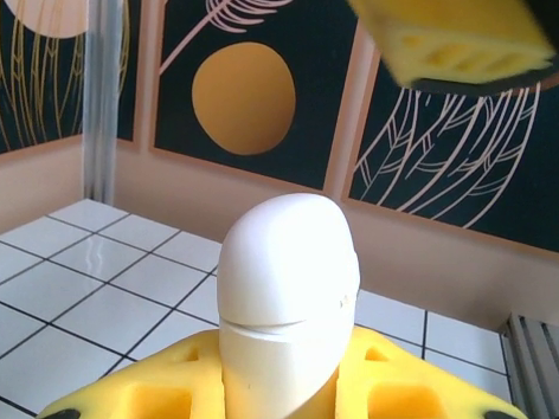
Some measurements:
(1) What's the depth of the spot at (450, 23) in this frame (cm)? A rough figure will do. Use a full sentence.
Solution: From the viewpoint of this photo, the spot at (450, 23) is 11cm away.
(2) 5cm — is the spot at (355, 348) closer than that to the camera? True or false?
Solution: false
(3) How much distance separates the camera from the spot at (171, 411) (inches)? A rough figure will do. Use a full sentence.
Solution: The camera is separated from the spot at (171, 411) by 3in.
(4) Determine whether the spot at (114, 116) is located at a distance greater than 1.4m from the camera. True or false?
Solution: false
